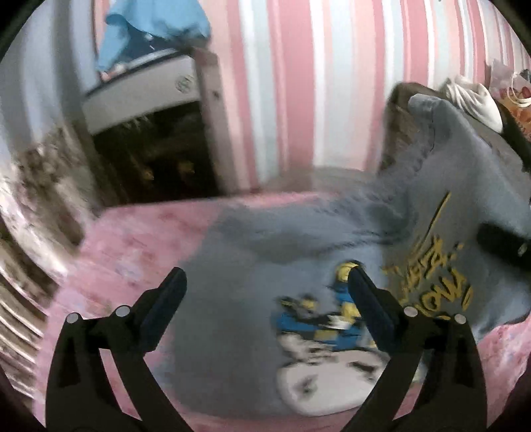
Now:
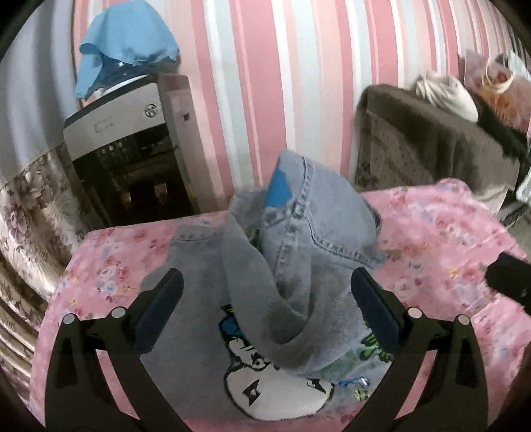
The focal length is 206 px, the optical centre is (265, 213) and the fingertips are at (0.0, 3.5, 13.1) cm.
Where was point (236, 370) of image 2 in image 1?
[286, 365]
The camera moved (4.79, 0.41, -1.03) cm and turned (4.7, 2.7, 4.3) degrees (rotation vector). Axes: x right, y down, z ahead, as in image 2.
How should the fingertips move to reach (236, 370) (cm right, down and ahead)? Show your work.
Same point in image 1: (286, 365)
Lens distortion: too large to triangulate
Depth ≈ 14.4 cm
Right of the camera ≈ -2.6 cm
Down from the camera ≈ 14.1 cm
From the fingertips = (right, down, depth) - fingertips = (-2.6, 14.1, 14.4) - (0.0, 3.5, 13.1) = (-2.6, 10.6, 1.3) cm
Between the fingers? no
